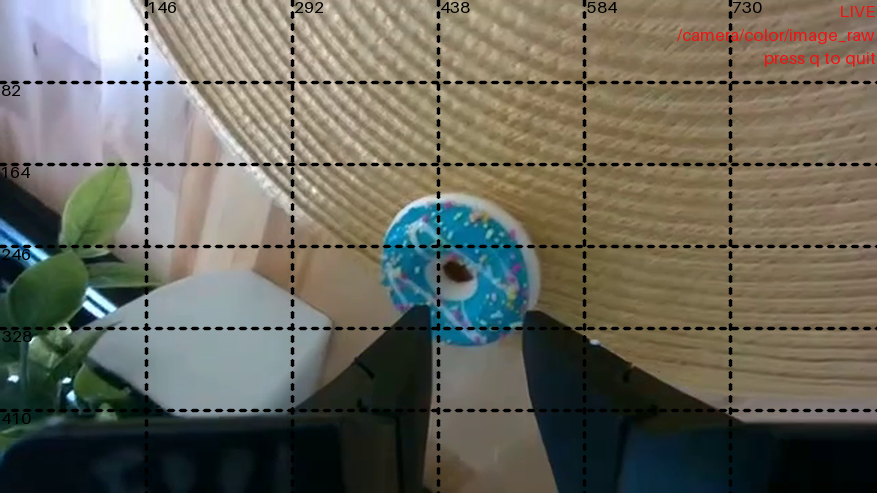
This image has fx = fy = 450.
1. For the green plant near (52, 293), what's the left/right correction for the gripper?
11.9 centimeters left
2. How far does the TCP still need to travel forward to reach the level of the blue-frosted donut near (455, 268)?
2.4 centimeters
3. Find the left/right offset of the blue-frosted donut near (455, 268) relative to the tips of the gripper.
0.6 centimeters left
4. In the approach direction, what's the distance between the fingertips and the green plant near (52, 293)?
1.4 centimeters
